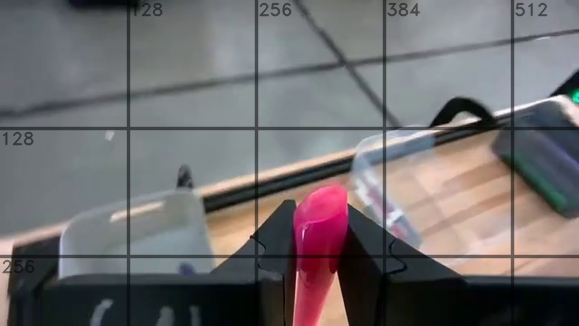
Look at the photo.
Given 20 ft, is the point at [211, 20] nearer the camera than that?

yes

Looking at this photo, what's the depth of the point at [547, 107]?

2 ft

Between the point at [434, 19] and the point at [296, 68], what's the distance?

6 ft

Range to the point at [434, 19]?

10 ft

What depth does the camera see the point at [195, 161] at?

5 ft

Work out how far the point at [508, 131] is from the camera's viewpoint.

2 ft

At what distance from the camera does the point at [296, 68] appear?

7 ft

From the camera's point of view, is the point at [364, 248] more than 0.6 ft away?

no

